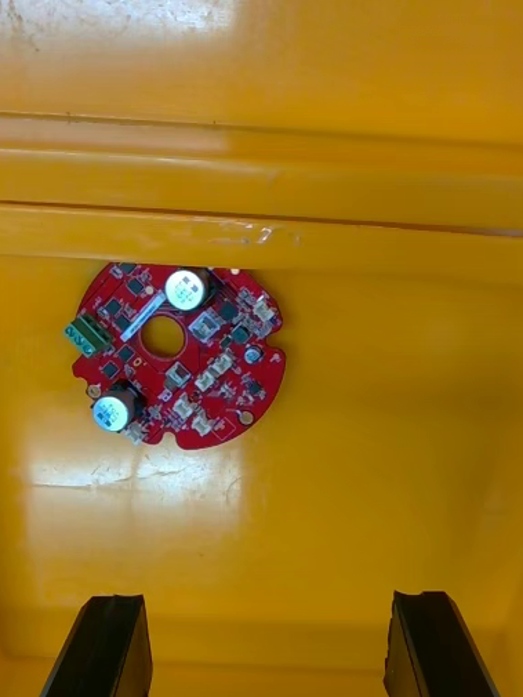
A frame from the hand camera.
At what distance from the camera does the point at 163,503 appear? About 27.9 centimetres.
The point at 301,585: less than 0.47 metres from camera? Yes.
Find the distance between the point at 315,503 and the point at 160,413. About 9.5 centimetres.
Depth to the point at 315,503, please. About 27.7 centimetres.
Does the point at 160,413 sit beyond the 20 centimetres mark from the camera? Yes.
